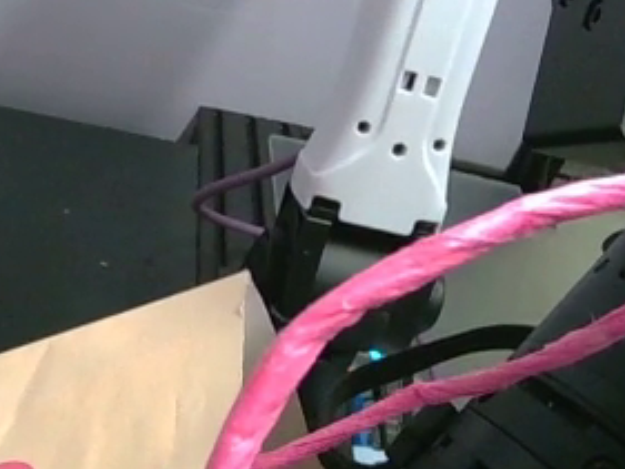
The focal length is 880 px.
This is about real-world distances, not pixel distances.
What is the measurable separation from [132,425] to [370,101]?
0.824 feet

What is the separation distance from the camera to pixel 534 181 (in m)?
0.785

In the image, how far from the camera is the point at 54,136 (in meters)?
0.640

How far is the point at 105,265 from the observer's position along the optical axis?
0.549 metres

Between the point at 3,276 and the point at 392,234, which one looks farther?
the point at 3,276

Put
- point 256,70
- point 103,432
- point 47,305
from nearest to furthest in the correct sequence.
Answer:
point 103,432
point 47,305
point 256,70

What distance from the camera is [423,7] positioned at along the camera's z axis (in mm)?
375

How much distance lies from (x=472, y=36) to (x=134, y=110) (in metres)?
0.411

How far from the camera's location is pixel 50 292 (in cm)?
51.5

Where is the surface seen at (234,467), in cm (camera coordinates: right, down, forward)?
(-0.7, 2.2, 8.0)

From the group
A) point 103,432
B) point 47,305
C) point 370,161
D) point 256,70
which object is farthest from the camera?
point 256,70

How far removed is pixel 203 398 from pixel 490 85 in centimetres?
63.6

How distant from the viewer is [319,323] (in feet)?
0.282

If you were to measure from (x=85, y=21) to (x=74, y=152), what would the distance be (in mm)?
118

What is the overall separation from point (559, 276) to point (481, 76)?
176mm

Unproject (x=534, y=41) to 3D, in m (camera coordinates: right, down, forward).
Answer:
(0.175, -0.156, 0.735)

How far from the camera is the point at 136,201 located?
61.1 cm

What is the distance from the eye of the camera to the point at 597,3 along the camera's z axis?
0.169 m

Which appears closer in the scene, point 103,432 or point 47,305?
point 103,432

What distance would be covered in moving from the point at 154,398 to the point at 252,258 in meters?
0.276

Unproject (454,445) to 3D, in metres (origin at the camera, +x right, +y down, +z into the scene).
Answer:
(0.025, 0.039, 0.165)

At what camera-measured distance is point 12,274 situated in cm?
51.6
